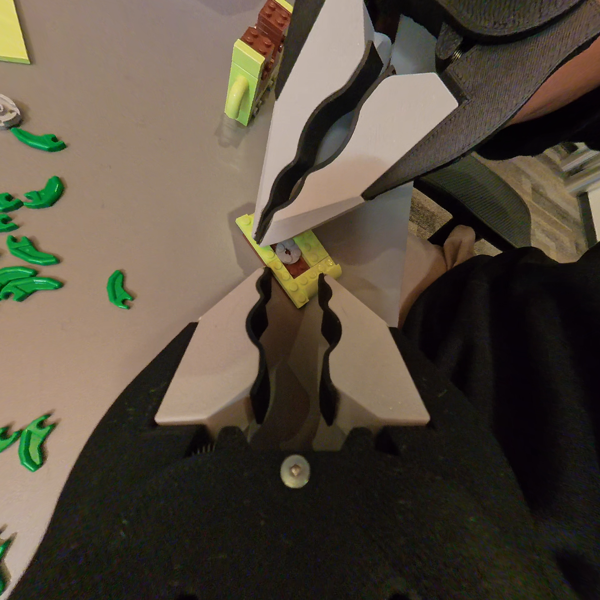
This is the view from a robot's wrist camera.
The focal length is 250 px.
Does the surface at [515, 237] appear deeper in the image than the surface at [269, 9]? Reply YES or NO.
YES
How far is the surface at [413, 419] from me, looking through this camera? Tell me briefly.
The estimated depth of the surface at [413, 419] from the camera is 64 mm.
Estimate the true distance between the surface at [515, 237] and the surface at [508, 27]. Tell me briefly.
Measured point to point, the surface at [515, 237] and the surface at [508, 27] are 342 mm apart.
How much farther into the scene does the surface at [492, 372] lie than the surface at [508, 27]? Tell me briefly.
Relative to the surface at [508, 27], the surface at [492, 372] is further back by 85 mm.
